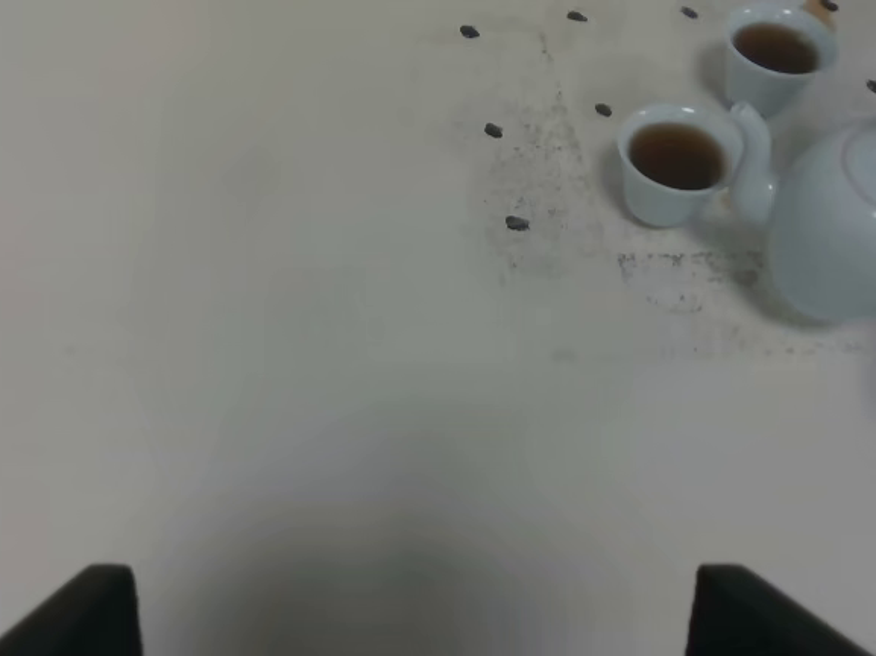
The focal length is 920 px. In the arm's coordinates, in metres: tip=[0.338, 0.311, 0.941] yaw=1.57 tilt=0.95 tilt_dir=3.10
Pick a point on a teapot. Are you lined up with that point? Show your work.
Teapot: pixel (817, 211)
Where the gripper would land if it went straight down: below the image
Gap right in the image ≈ 0.161 m
Gap up in the image ≈ 0.188 m
Image right, in the arm's axes = (cos(yaw), sin(yaw)) = (cos(1.57), sin(1.57)) = (0.001, 1.000)
Image up, in the arm's axes = (-sin(yaw), cos(yaw)) = (-1.000, 0.001)
Move = gap right · image right + gap up · image up = 0.161 · (0.001, 1.000) + 0.188 · (-1.000, 0.001) = (-0.188, 0.161) m
Goal = tip + move = (0.338, 0.311) + (-0.188, 0.161) = (0.150, 0.472) m
Distance to move = √((-0.188)² + 0.161²) = 0.248 m
Lined up (within 0.02 m)? 0.248 ≥ 0.02, so no
